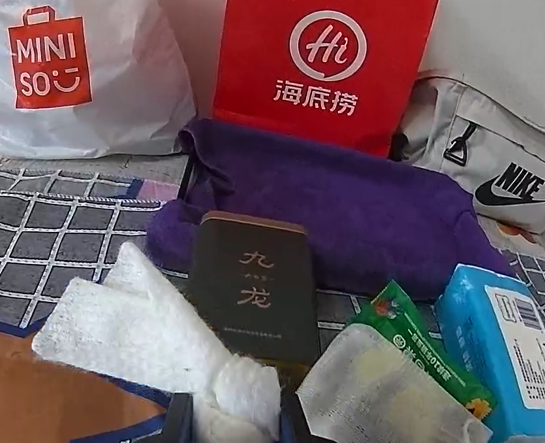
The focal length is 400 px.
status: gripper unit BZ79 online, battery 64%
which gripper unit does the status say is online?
The status says gripper unit BZ79 is online.
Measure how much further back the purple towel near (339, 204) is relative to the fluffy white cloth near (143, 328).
Around 0.306 metres
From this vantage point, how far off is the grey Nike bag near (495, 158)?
Around 0.484 metres
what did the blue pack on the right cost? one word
Unknown
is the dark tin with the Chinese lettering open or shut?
Shut
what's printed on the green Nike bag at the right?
Nike name and swoosh, but the bag's off-white
